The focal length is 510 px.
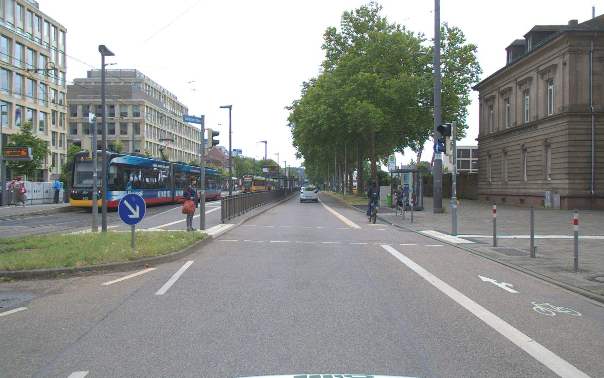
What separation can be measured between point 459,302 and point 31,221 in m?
20.8

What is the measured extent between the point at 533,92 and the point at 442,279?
2980 cm

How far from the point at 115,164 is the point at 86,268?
22.2 m

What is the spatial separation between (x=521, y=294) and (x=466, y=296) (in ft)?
2.67

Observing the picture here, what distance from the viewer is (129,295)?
7.04 meters

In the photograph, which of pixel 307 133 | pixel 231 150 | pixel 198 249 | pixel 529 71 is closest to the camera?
pixel 198 249

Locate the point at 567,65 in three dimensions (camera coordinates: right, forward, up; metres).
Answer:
(15.14, 29.48, 6.66)

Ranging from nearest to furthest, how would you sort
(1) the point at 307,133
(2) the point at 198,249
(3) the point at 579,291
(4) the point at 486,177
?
(3) the point at 579,291 → (2) the point at 198,249 → (4) the point at 486,177 → (1) the point at 307,133

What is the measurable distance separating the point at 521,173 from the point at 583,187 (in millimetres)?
6867

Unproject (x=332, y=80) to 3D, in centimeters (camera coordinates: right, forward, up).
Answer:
(219, 4437, 880)

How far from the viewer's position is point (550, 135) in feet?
103

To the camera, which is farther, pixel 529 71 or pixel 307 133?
pixel 307 133

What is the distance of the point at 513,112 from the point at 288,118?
25.0m

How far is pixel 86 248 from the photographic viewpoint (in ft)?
33.3

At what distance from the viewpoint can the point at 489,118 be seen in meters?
42.6

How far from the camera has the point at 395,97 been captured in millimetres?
41861

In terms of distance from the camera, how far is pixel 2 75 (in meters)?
59.8

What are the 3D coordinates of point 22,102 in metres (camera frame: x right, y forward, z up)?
(-35.75, 63.91, 10.02)

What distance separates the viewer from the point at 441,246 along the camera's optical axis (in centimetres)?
1322

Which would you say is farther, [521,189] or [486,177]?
[486,177]

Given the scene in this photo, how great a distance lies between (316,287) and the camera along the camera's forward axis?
7.78 m

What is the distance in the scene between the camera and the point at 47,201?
116 feet

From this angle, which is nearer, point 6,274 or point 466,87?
point 6,274
